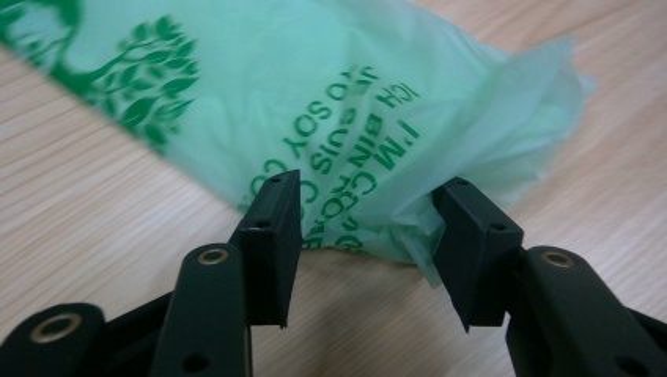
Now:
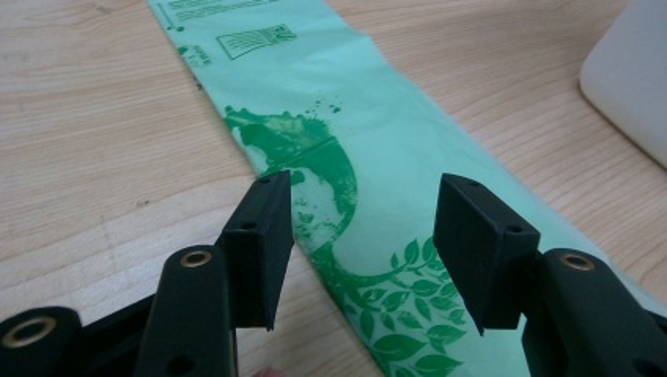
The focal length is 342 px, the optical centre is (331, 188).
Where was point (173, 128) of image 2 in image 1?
out of view
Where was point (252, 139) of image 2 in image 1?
out of view
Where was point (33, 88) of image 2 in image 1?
out of view
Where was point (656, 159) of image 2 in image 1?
out of view
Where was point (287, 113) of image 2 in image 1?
out of view
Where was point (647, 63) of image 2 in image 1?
out of view
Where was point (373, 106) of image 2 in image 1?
out of view
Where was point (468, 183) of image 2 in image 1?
on the gripper
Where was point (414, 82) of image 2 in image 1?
out of view
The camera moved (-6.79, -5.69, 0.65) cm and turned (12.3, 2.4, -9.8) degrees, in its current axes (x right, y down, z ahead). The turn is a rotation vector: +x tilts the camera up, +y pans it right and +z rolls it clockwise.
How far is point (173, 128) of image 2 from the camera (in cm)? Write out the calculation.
In image 1: out of view, so can't triangulate
Estimated depth ≈ 15.9 cm
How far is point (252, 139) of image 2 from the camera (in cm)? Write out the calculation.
In image 1: out of view, so can't triangulate
Estimated depth ≈ 15.7 cm
